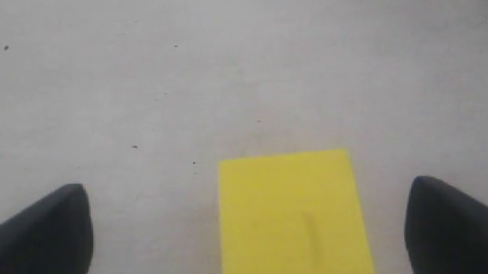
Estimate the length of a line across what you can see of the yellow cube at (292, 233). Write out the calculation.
Actual span ~ 6.0 cm
Opposite edges: (222, 240), (364, 227)
Span in pixels = sqrt((364 - 222)**2 + (240 - 227)**2) = 143 px
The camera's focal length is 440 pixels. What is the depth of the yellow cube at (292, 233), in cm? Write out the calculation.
Depth = focal length * actual span / span in pixels = 440 * 6.0 / 143 = 18.5 cm
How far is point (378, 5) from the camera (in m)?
0.327
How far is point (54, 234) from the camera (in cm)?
9.3
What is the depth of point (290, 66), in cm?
30.4
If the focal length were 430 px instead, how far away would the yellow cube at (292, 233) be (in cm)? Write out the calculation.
Depth = focal length * actual span / span in pixels = 430 * 6.0 / 143 = 18.0 cm
